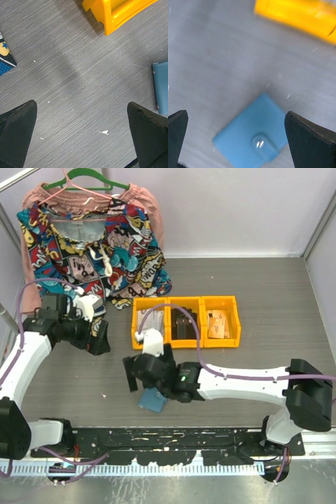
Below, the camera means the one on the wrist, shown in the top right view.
width of the card holder at <252, 135>? Answer in a sentence.

I'd say 10.4cm.

